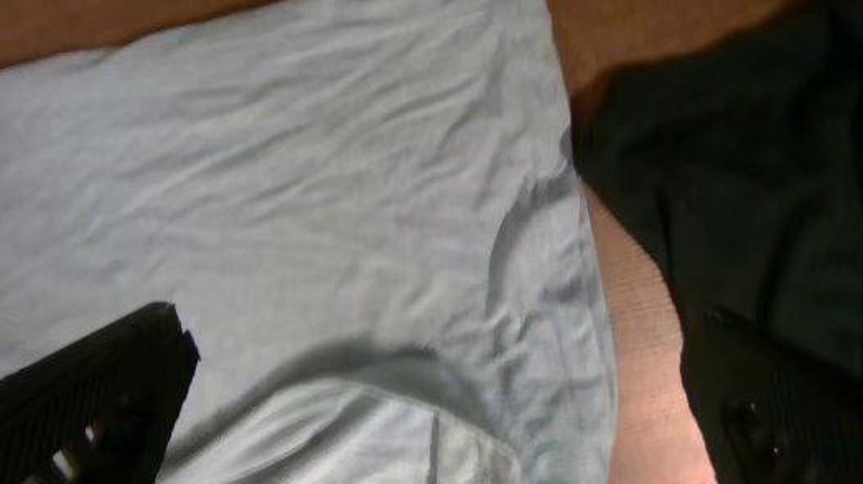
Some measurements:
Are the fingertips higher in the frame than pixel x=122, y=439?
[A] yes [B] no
A
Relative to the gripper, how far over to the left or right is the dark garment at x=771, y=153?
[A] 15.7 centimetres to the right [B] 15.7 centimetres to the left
A
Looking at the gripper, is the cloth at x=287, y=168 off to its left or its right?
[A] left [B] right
A
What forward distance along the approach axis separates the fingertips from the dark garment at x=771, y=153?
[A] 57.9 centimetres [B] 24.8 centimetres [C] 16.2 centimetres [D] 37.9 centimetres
C
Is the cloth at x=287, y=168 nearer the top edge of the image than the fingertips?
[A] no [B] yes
B
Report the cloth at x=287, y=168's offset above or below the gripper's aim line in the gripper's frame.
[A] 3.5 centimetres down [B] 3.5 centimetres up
A
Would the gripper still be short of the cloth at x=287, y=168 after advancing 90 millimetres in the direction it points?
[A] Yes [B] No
A
